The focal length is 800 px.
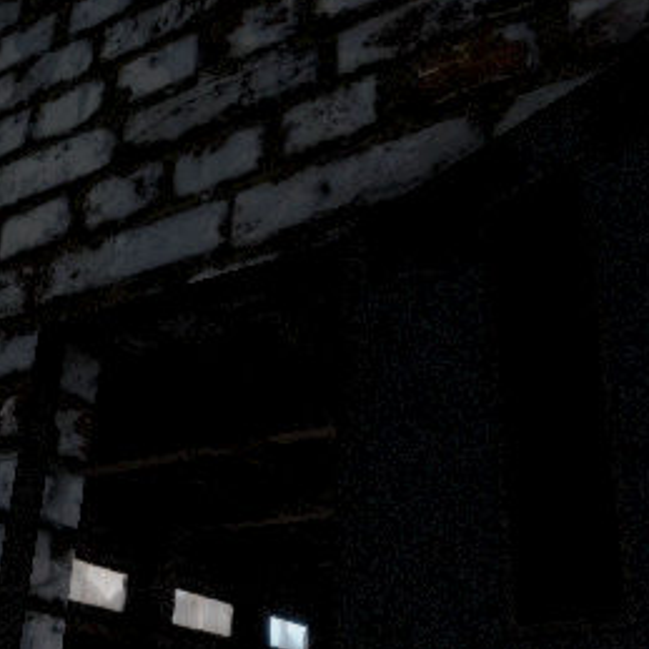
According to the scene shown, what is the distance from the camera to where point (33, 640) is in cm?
238

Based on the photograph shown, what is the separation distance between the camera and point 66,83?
3331 millimetres

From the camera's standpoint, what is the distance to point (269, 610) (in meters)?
22.3

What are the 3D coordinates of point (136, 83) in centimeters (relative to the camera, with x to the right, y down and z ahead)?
(-69, -85, 310)

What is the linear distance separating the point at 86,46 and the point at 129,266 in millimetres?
1190

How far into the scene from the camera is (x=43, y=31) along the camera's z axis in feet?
11.8

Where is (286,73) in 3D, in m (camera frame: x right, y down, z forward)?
(-0.12, -0.78, 2.71)

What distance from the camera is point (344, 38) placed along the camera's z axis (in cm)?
265

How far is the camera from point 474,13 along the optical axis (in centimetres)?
243

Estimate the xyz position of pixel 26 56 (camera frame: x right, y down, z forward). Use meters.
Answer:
(-1.26, -1.10, 3.58)

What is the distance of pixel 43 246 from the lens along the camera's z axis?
116 inches

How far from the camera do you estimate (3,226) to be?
3.11 meters

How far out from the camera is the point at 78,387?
112 inches
